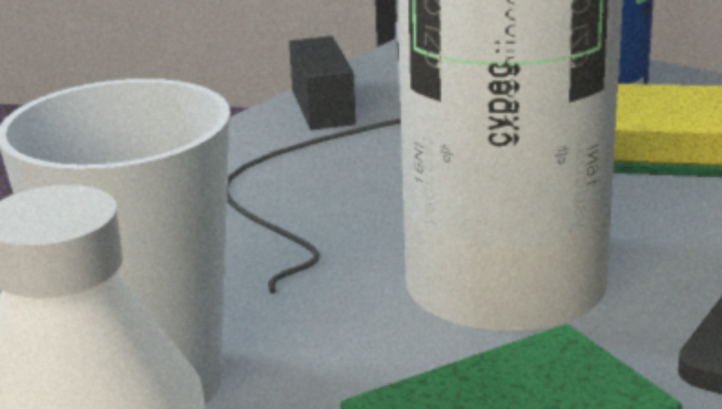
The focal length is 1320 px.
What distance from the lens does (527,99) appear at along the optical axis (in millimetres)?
510

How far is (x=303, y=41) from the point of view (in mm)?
798

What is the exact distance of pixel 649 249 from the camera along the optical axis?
2.017 feet

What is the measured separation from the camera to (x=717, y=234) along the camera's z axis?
24.61 inches

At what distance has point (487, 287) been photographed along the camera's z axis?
54.8cm

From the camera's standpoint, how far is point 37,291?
0.281m

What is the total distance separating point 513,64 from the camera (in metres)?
0.504

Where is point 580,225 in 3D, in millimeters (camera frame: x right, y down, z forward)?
(88, 9, 543)

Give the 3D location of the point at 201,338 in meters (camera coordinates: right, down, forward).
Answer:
(-0.060, 0.051, 0.495)

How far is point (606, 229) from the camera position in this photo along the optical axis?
562mm

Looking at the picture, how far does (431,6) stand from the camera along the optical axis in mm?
509

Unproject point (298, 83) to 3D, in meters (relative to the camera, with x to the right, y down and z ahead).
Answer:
(-0.037, -0.072, 0.783)
